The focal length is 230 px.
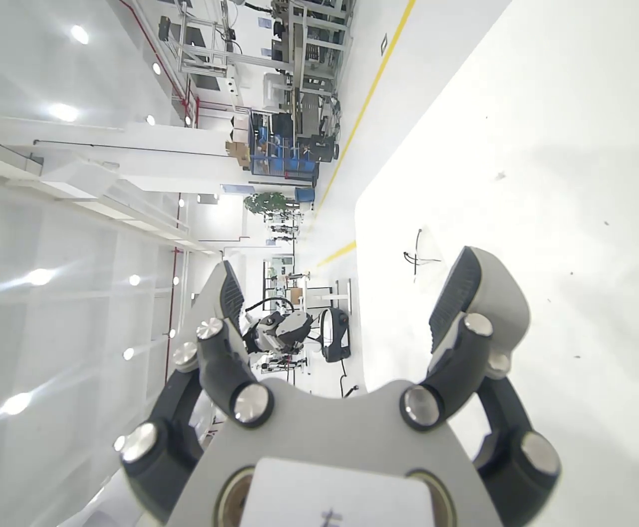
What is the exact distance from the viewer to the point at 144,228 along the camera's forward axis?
18.363 feet

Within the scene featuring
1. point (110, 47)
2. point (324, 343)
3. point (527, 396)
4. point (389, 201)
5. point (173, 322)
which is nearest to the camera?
point (527, 396)

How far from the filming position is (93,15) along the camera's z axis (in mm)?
3607

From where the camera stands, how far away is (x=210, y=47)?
12.097 feet

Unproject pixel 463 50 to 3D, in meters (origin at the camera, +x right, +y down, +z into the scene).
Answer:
(0.669, -1.054, 1.196)

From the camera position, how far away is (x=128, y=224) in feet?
17.474

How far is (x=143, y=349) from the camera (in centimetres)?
491.8

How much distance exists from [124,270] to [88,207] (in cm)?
145.6

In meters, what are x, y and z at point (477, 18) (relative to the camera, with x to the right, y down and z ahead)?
(0.690, -1.136, 1.106)

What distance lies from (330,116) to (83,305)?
568.2 cm

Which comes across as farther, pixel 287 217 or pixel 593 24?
pixel 287 217

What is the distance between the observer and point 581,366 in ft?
0.583

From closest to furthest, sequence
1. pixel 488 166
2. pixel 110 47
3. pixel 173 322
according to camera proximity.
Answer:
1. pixel 488 166
2. pixel 110 47
3. pixel 173 322

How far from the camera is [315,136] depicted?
3.871m

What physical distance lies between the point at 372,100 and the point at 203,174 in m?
4.260

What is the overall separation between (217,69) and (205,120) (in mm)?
2245

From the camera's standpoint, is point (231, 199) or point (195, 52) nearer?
point (195, 52)

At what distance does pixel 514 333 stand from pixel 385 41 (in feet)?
9.183

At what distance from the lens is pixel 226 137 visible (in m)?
4.929

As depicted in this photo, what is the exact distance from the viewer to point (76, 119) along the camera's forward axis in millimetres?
3610

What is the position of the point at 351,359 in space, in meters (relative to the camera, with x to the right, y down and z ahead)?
(0.165, 1.513, 2.972)

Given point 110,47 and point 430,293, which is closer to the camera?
point 430,293

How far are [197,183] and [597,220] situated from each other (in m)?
6.108
